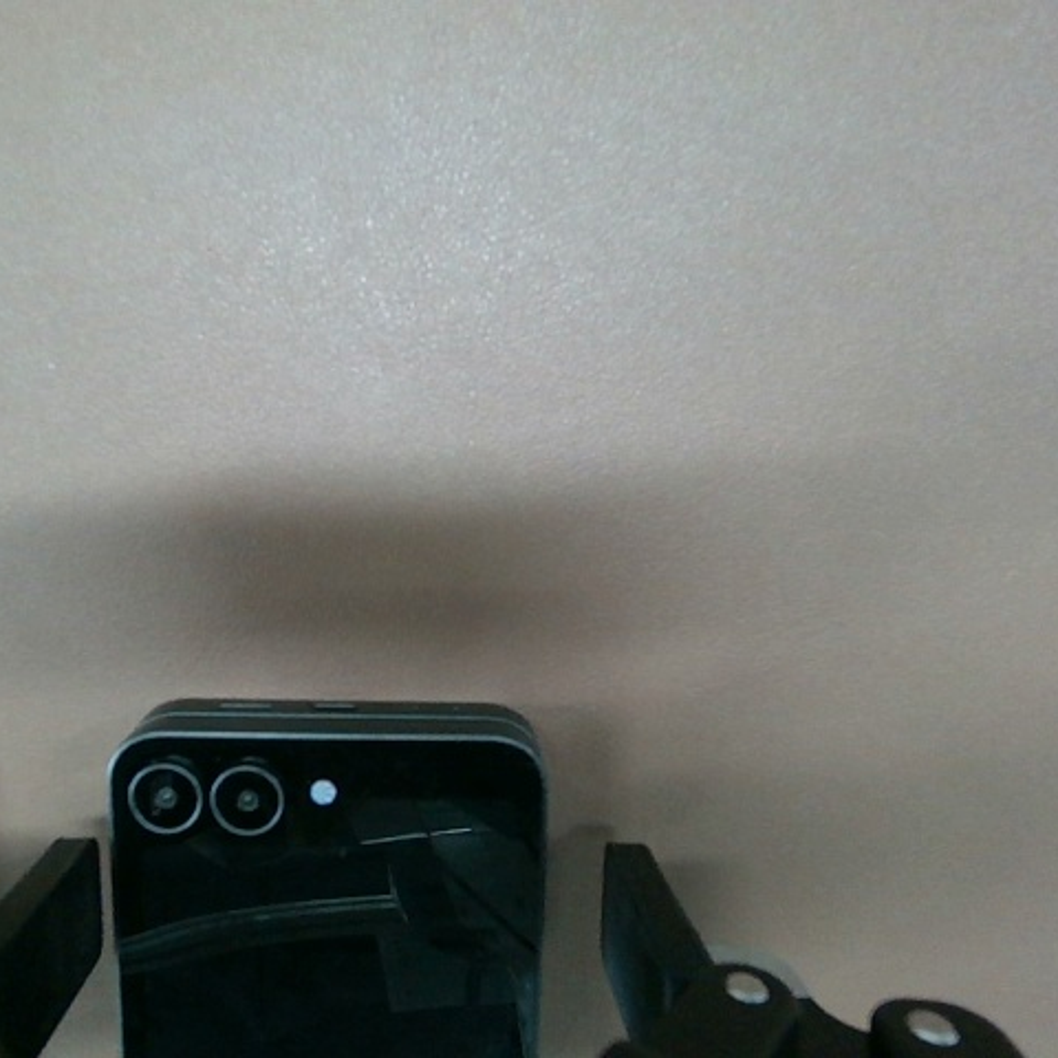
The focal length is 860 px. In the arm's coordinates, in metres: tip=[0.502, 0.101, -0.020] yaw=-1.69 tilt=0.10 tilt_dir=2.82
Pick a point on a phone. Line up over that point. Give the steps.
Phone: pixel (329, 860)
Spot straight below the gripper: (354, 861)
Gap right in the image ≈ -0.002 m
Gap up in the image ≈ 0.015 m
Image right, in the arm's axes = (cos(yaw), sin(yaw)) = (cos(-1.69), sin(-1.69)) = (-0.119, -0.993)
Image up, in the arm's axes = (-sin(yaw), cos(yaw)) = (0.993, -0.119)
Move = gap right × image right + gap up × image up = -0.002 × (-0.119, -0.993) + 0.015 × (0.993, -0.119) = (0.015, 0.000) m
Goal = tip + move = (0.502, 0.101) + (0.015, 0.000) = (0.517, 0.101) m
Distance to move = √(0.015² + 0.000²) = 0.015 m
Already lined up (within 0.02 m)? 0.015 < 0.02, so yes
